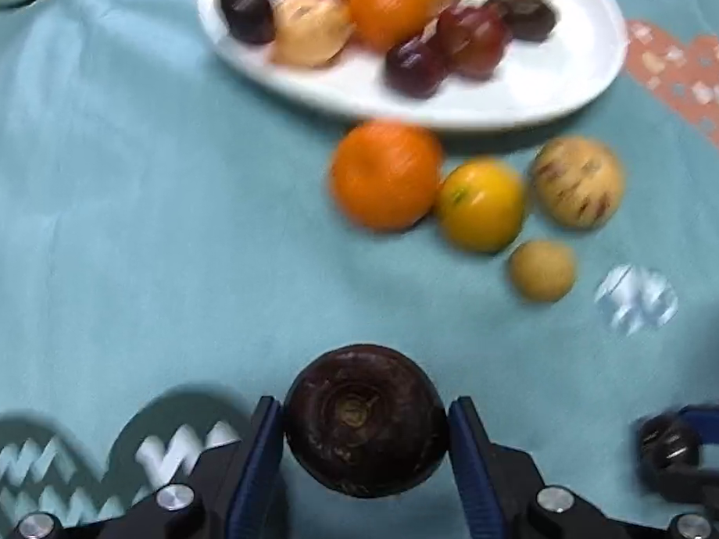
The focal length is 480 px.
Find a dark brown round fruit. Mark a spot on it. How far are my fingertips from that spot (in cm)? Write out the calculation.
Where the fingertips would meet: at (362, 410), depth ≈ 13.1 cm
Dark brown round fruit: at (365, 431), depth ≈ 11.3 cm
Ahead = object depth - fingertip depth = 11.3 - 13.1 = -1.8 cm
Right of the fingertips ≈ 0.1 cm
Down from the fingertips ≈ 0.1 cm
Straight-line distance = √(ahead² + right² + down²) = √((-1.8)² + 0.1² + 0.1²) = 1.8 cm
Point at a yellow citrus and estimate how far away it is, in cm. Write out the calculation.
Position in the image: (479, 204)
Edges: (474, 253), (490, 158)
Apparent size = √((490 - 474)² + (253 - 158)²) = 96 px
Real size ≈ 3.9 cm
Distance from the camera = focal length · real size / apparent size = 480 · 3.9 / 96 = 19.5 cm
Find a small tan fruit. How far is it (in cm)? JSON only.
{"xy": [541, 269], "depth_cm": 18.3}
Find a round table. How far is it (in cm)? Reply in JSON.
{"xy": [90, 195], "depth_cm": 20.6}
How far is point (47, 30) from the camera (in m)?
0.256
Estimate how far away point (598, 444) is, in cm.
17.3
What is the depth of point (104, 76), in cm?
23.6
